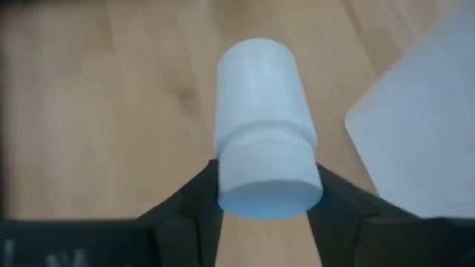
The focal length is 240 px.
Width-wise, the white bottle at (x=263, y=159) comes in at 0.037 m.
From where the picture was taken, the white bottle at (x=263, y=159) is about 0.074 m away.
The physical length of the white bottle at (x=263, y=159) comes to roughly 0.074 m.
